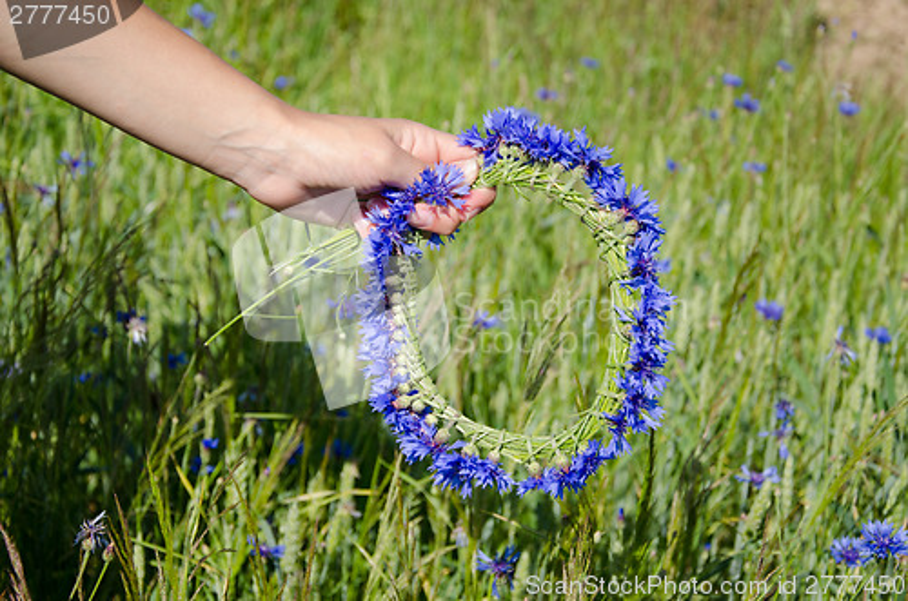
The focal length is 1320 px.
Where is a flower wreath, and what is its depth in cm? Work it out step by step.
Location: (629, 296)
Edges: (487, 485), (552, 126)
Size in pixels = sqrt((552 - 487)**2 + (485 - 126)**2) = 365 px
Actual size ~ 25.0 cm
Depth = focal length * actual size / size in pixels = 1320 * 25.0 / 365 = 90.4 cm
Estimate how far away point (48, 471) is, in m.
1.061
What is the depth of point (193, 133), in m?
0.942
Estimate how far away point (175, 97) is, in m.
0.924
